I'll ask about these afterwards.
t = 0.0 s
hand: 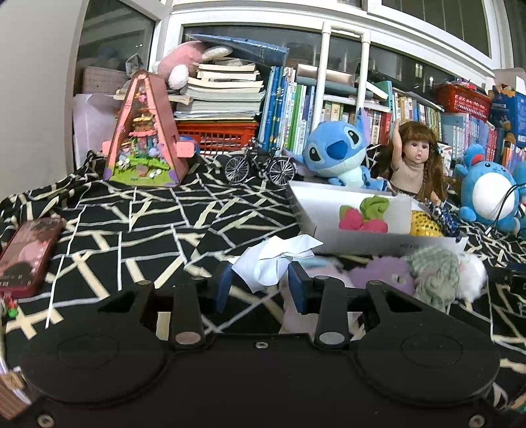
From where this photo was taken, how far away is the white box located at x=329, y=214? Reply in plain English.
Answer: The depth is 433 mm.
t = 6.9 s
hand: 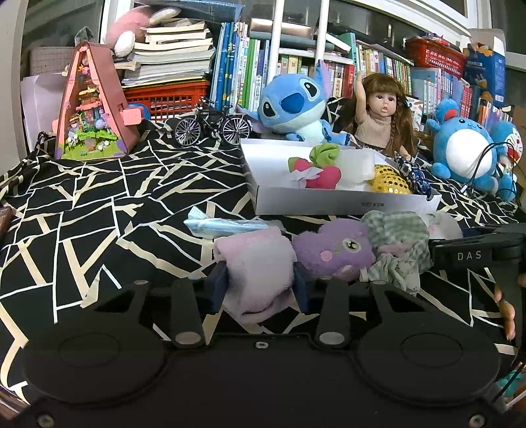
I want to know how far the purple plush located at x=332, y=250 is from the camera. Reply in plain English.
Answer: It's about 188 mm away.
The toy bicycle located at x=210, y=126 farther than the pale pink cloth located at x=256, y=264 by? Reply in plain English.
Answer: The toy bicycle located at x=210, y=126 is farther by 397 mm.
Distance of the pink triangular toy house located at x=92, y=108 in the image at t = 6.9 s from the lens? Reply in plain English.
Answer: Roughly 382 mm.
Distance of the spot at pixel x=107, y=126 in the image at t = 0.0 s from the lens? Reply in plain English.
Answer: It's roughly 539 mm from the lens.
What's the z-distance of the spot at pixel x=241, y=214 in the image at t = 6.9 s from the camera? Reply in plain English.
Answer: About 279 mm from the camera.
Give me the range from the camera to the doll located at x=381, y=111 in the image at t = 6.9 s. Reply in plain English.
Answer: It's about 487 mm away.
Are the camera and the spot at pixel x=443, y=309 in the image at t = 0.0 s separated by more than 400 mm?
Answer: No.
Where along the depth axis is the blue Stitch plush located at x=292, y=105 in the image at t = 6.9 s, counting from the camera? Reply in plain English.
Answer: It's about 458 mm away.
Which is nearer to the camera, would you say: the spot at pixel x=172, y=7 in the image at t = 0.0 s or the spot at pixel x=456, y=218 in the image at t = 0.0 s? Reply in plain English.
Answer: The nearer one is the spot at pixel x=456, y=218 in the image at t = 0.0 s.
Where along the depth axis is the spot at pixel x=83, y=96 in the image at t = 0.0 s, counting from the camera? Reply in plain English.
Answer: 427 mm or so.
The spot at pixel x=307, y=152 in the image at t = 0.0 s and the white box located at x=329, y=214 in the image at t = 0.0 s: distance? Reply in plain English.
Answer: I'd say 183 mm.
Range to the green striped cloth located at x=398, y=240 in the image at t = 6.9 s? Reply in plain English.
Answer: Depth: 176 mm.
